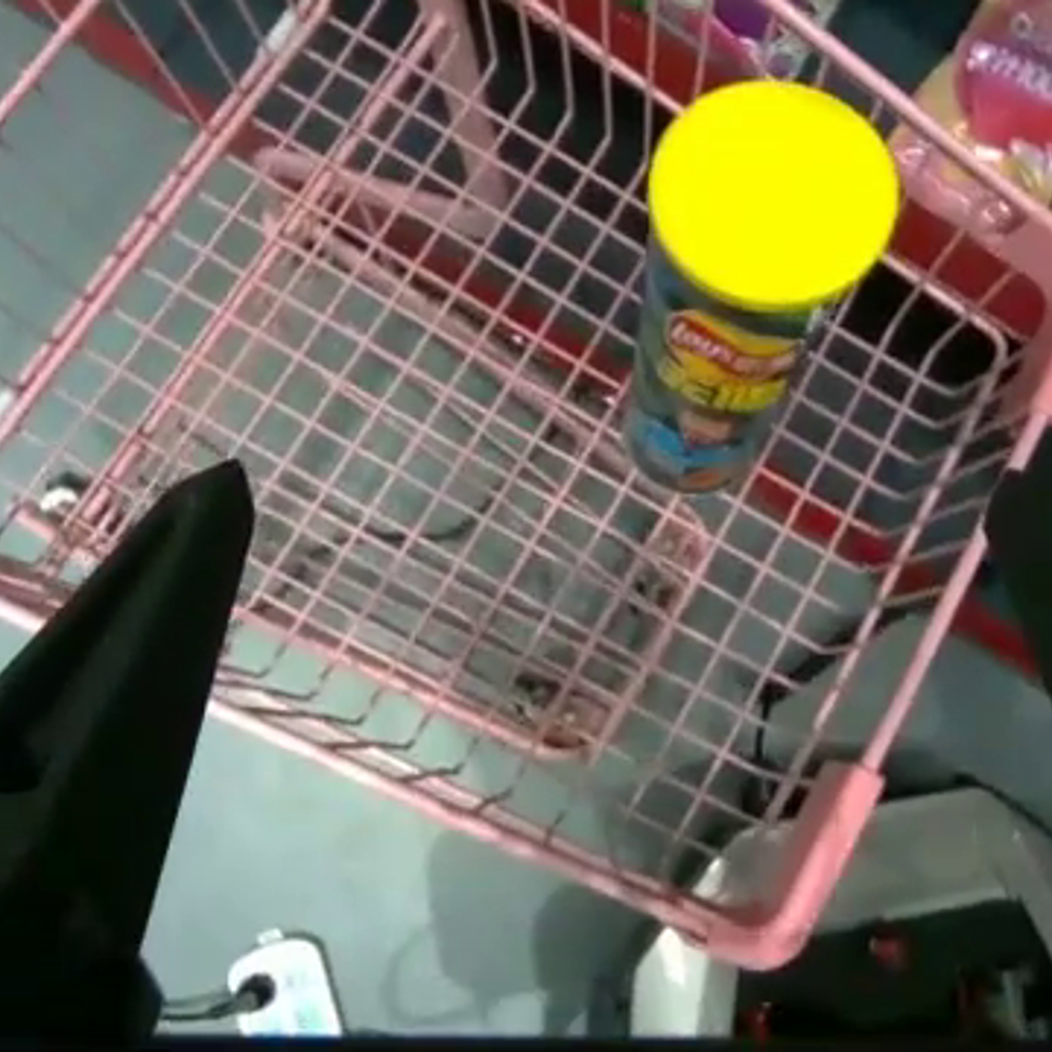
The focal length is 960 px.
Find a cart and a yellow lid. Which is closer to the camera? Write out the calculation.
Cart: pixel (65, 246), depth ≈ 112.0 cm
Yellow lid: pixel (772, 185), depth ≈ 26.8 cm
Compare the depths: 26.8 < 112.0
Closer: yellow lid
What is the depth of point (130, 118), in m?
1.13
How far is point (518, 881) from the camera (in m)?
1.02
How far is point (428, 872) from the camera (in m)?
1.01
